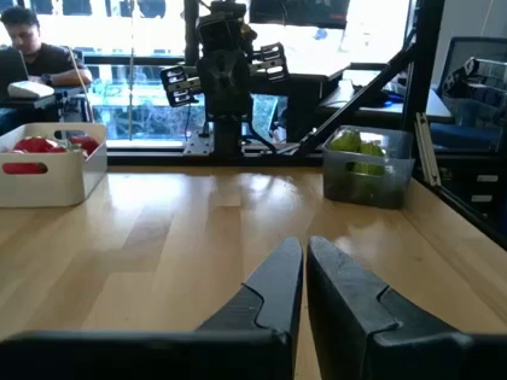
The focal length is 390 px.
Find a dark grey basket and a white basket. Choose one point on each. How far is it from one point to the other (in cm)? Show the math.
Dark grey basket: at (378, 191), depth ≈ 59.7 cm
White basket: at (58, 187), depth ≈ 55.6 cm
Difference in the image plane ≈ 46.8 cm
Depth difference = 59.7 - 55.6 = 4.1 cm
Total distance = sqrt(difference in the image plane^2 + depth difference^2) = sqrt(46.8^2 + 4.1^2) = 47.0 cm
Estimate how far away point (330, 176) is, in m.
0.618
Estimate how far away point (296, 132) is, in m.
1.132
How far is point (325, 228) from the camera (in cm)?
53.5
